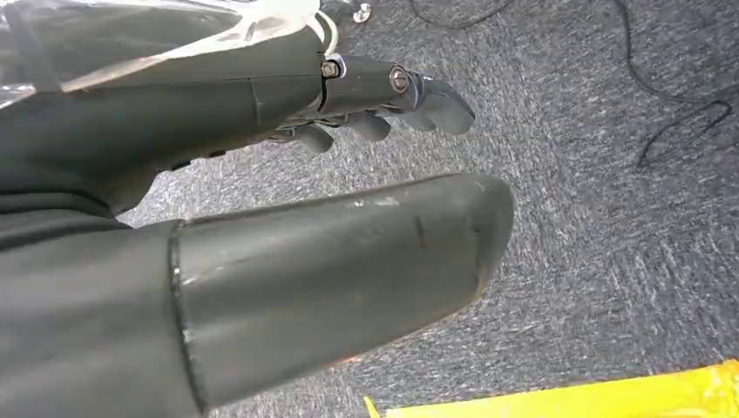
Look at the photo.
Q1. Estimate depth: pixel (546, 369). Measure in centimetres. Round it.
A1. 53 cm

Q2. Estimate depth: pixel (719, 229). Measure in centimetres. Round it.
A2. 47 cm

Q3. Estimate depth: pixel (612, 268). Measure in centimetres. Round it.
A3. 51 cm

